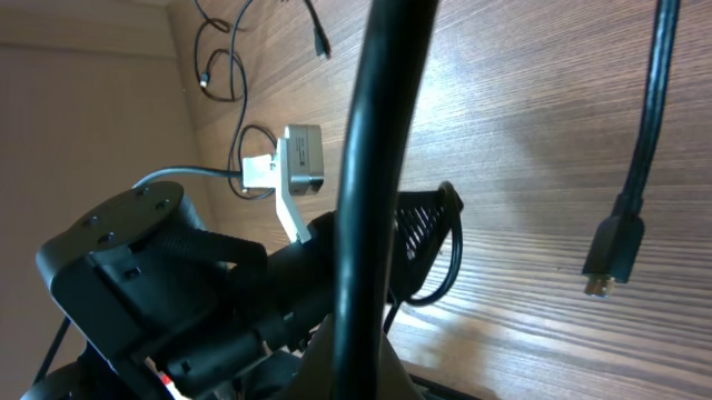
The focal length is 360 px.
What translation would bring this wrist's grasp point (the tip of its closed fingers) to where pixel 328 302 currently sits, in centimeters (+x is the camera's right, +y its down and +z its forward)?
(-1.4, 2.8, 12.5)

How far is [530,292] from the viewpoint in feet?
1.274

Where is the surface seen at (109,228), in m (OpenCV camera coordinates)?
(-0.114, 0.014, 0.168)

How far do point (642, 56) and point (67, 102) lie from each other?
2.854 ft

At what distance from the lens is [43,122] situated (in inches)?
25.82

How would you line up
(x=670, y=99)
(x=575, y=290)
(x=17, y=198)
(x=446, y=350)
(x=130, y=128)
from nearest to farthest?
1. (x=670, y=99)
2. (x=575, y=290)
3. (x=446, y=350)
4. (x=17, y=198)
5. (x=130, y=128)

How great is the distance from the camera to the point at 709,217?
27.9 cm

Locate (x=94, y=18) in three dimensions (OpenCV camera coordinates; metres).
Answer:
(-0.511, -0.359, 0.707)

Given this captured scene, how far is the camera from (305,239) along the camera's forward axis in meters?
0.230

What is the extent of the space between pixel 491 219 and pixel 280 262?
0.267m

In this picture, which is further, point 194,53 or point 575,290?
point 194,53

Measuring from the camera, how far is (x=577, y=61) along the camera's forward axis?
313 millimetres

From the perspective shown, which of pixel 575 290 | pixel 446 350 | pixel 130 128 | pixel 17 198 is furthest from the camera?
pixel 130 128

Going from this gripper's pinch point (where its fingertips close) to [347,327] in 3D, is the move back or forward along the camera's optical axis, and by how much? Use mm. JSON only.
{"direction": "back", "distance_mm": 36}

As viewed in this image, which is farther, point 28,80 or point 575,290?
point 28,80

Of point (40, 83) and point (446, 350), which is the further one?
point (40, 83)

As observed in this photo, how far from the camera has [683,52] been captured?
10.58 inches

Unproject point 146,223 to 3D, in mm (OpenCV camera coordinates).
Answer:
(-94, 11, 164)

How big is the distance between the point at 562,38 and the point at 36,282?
0.878 m

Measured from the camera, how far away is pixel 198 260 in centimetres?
18.1

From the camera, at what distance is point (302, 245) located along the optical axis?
0.229 m

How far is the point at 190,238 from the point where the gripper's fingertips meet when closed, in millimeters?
114

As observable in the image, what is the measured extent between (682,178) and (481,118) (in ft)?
0.570

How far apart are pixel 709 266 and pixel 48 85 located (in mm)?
964

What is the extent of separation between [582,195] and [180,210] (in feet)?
1.109

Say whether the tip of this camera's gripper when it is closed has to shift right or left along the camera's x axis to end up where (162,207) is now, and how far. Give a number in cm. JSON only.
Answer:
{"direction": "left", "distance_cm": 9.1}

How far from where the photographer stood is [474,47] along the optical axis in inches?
14.57
